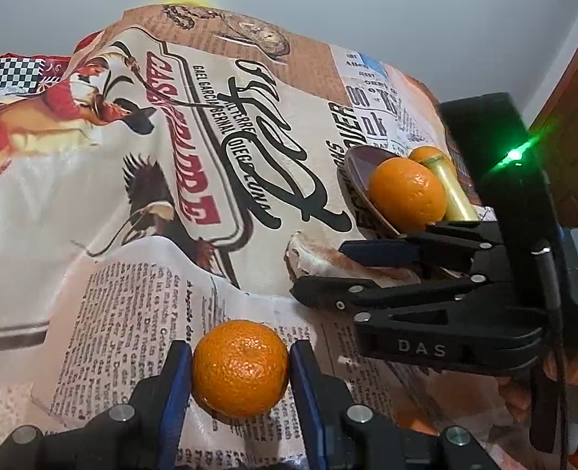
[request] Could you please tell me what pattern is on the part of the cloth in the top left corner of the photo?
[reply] Black and white checks
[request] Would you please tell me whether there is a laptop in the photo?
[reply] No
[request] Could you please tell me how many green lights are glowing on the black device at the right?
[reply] One
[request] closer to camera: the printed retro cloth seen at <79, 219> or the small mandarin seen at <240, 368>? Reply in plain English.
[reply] Of the small mandarin seen at <240, 368> and the printed retro cloth seen at <79, 219>, the one nearer the lens is the small mandarin.
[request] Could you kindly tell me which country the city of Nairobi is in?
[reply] Kenya
